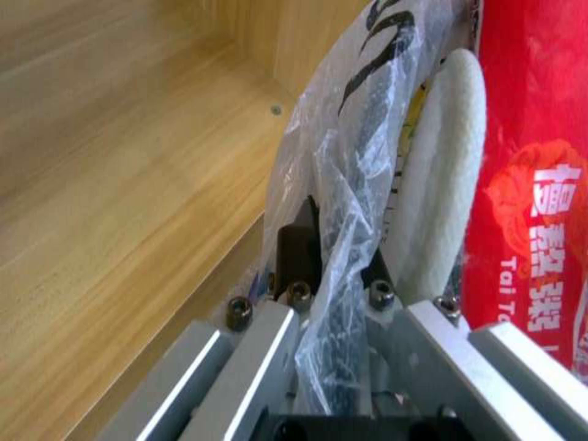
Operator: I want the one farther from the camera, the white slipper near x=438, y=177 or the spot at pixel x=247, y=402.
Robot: white slipper near x=438, y=177
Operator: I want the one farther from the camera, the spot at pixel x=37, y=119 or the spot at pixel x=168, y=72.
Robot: spot at pixel x=168, y=72
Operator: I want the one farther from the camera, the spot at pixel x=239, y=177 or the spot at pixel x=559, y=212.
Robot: spot at pixel x=239, y=177
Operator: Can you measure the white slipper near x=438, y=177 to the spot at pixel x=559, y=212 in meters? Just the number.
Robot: 0.057
